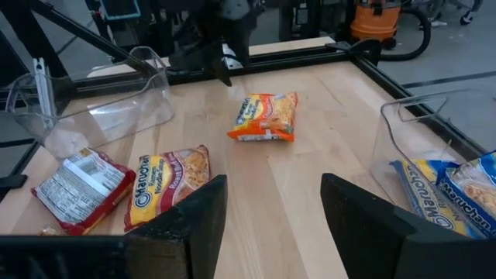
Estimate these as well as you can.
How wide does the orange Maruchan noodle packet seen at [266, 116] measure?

I'd put it at 9.9cm.

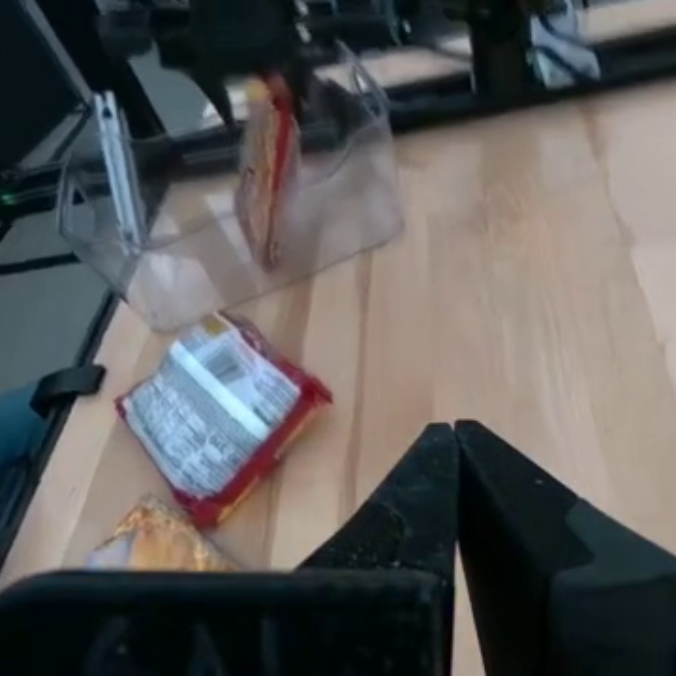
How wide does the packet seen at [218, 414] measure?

I'd put it at 9.7cm.

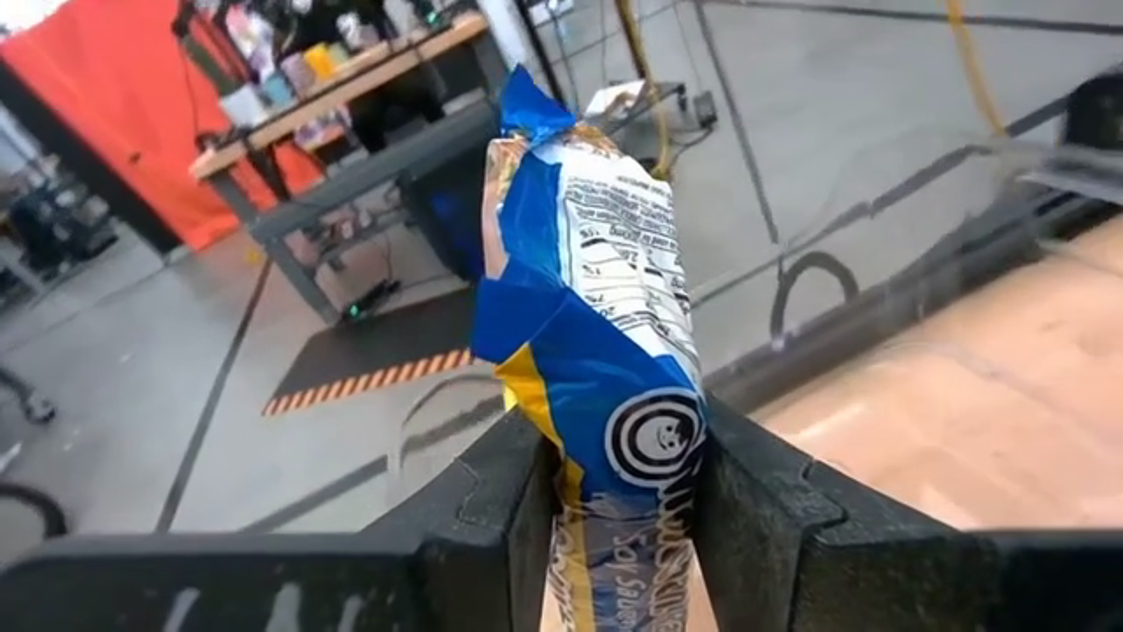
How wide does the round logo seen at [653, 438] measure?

I'd put it at 1.4cm.

